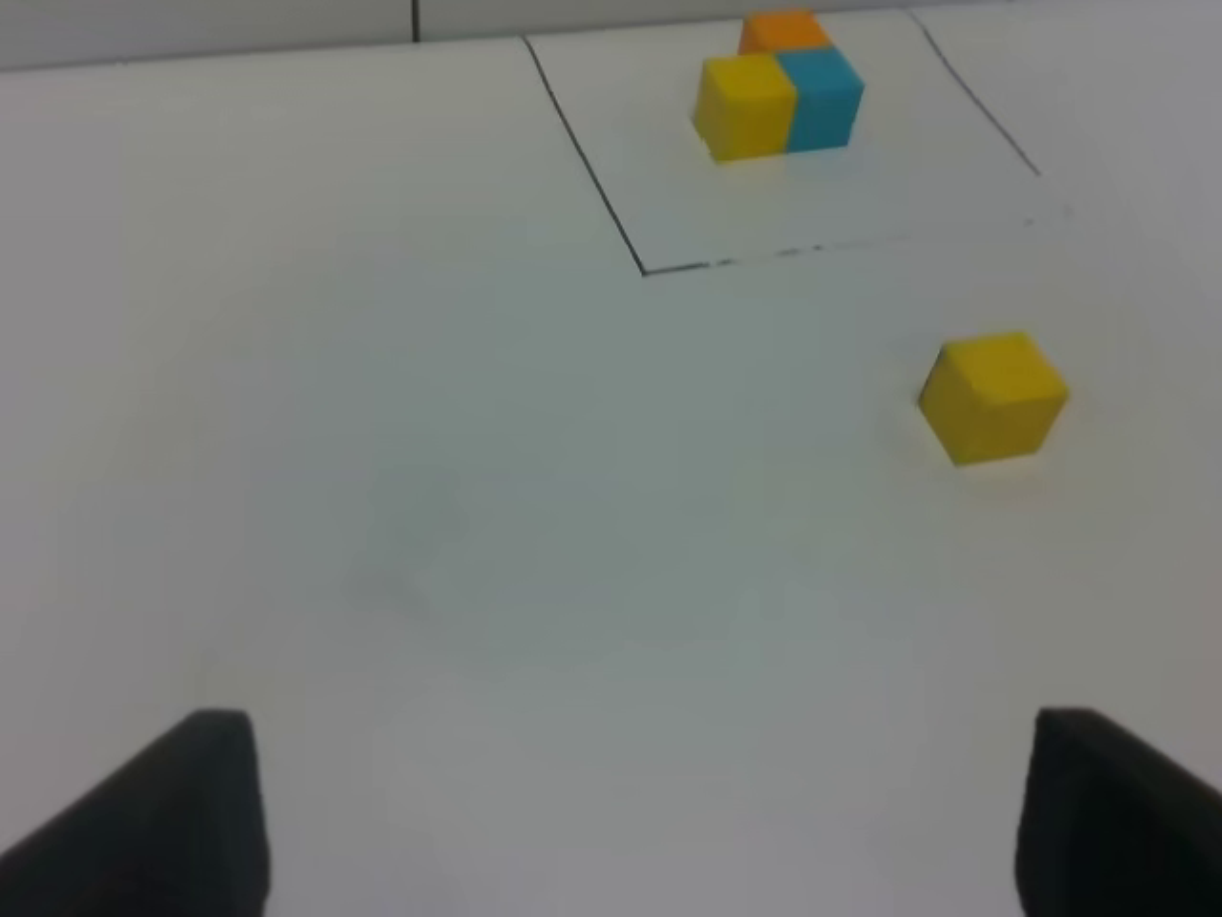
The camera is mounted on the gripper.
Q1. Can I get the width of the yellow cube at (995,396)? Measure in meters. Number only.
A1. 0.060

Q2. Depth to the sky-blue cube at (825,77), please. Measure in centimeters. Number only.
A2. 60.8

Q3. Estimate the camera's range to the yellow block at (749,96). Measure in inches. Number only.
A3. 23.4

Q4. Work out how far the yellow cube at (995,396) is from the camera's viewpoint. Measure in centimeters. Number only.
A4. 46.6

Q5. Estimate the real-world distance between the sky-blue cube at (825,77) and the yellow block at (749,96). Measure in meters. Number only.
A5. 0.046

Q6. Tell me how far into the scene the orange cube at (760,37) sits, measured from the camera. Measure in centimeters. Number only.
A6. 63.3

